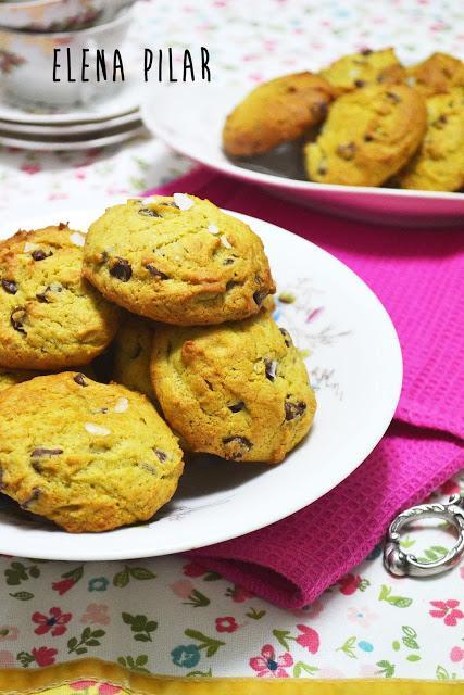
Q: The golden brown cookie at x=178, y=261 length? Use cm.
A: 7.3 cm
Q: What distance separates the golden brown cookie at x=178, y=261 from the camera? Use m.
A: 0.472 m
